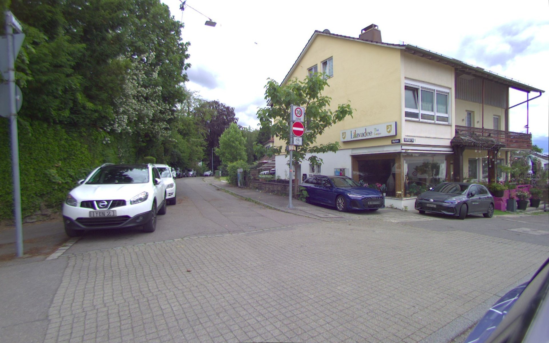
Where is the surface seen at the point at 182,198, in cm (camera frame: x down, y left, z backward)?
(141, 428, -1377)

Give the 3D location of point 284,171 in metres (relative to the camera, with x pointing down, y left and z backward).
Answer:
(0.25, -1.06, -21.41)

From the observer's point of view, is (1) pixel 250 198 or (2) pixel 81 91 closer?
(2) pixel 81 91

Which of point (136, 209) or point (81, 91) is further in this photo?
point (81, 91)

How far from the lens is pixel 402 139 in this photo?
505 inches

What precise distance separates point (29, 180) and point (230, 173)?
16.2 metres

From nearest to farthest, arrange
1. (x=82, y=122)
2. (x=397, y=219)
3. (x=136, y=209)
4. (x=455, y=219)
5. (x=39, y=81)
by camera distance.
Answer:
1. (x=136, y=209)
2. (x=39, y=81)
3. (x=82, y=122)
4. (x=397, y=219)
5. (x=455, y=219)

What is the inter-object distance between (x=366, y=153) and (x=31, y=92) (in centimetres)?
1328

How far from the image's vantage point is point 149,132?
47.7 feet

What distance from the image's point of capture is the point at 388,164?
18365 mm

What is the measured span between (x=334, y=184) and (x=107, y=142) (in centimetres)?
924

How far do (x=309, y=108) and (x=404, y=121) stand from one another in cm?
437

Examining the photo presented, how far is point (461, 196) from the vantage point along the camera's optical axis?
437 inches

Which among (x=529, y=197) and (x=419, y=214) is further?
(x=529, y=197)

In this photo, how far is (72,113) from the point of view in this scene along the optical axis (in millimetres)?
8738

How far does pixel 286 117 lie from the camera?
1323 cm

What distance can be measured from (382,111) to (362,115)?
122 cm

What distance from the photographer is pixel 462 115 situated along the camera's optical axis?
18.1 metres

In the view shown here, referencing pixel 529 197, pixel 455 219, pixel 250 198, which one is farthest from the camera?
pixel 529 197

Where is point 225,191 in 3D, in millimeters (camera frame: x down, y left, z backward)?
(1469, 3012, -18876)

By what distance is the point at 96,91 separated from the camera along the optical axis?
9.38m

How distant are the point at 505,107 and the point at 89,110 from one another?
2629 cm

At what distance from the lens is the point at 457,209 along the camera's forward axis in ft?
35.7
